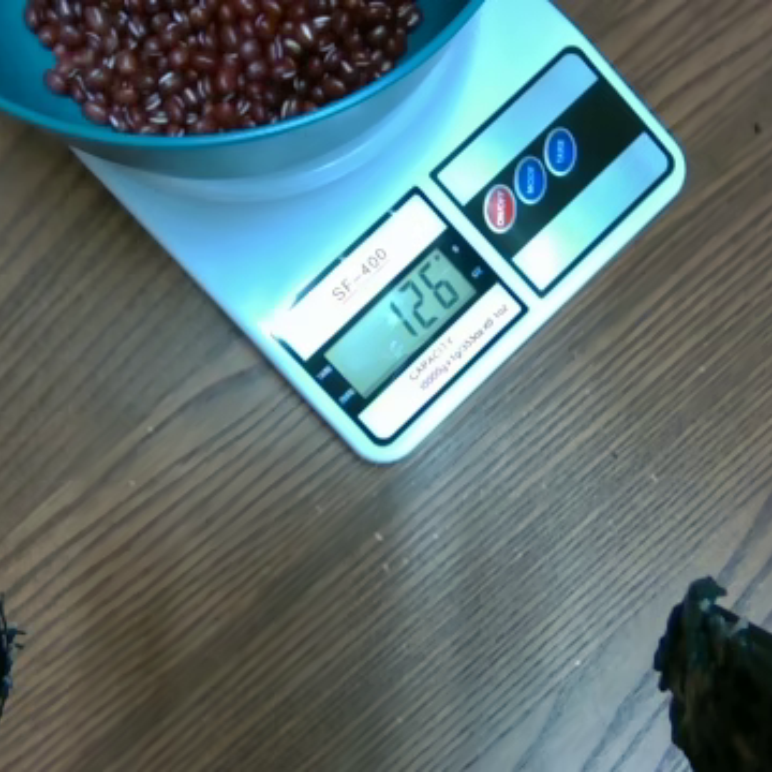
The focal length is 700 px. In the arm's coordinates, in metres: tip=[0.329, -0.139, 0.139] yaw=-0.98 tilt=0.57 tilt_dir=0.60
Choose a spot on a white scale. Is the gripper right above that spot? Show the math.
White scale: at (389, 258)
Spot straight below the gripper: (345, 534)
Offset right in the picture ≈ 0.013 m
Offset up in the picture ≈ 0.091 m
Picture right, in the arm's axes = (cos(yaw), sin(yaw)) = (cos(-0.98), sin(-0.98)) = (0.557, -0.830)
Picture up, in the arm's axes = (-sin(yaw), cos(yaw)) = (0.830, 0.557)
Move = offset right × picture right + offset up × picture up = 0.013 × (0.557, -0.830) + 0.091 × (0.830, 0.557) = (0.083, 0.040) m
Target = tip + move = (0.329, -0.139) + (0.083, 0.040) = (0.412, -0.099) m
Distance to move = √(0.083² + 0.040²) = 0.092 m
Lined up (within 0.02 m)? 0.092 ≥ 0.02, so no
